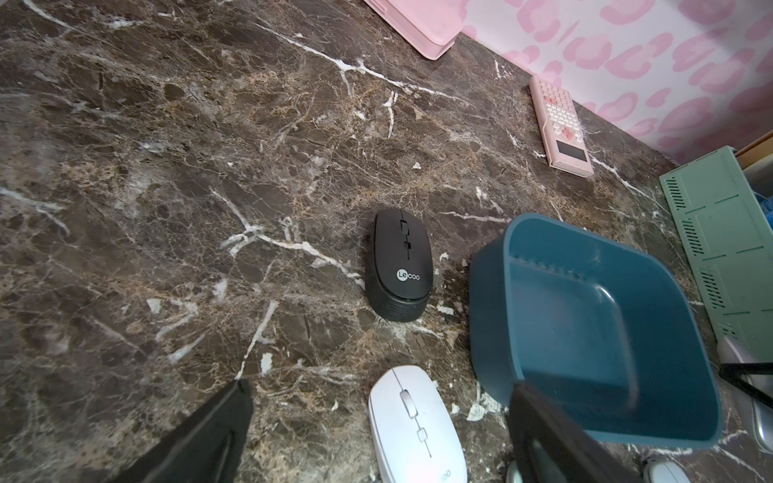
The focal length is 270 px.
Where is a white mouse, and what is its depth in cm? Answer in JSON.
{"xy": [420, 453], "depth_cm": 18.0}
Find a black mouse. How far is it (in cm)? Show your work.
Location: (398, 264)
Edge pixels: (394, 320), (405, 210)
Size in the image = sqrt((405 - 394)^2 + (320 - 210)^2) = 111 px
True size: about 9.3 cm
Distance = focal length * true size / size in the image = 270 * 9.3 / 111 = 22.6 cm
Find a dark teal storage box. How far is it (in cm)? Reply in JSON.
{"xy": [583, 324], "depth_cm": 30.5}
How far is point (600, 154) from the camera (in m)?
0.458
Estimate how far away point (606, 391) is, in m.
0.285
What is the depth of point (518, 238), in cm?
27.2
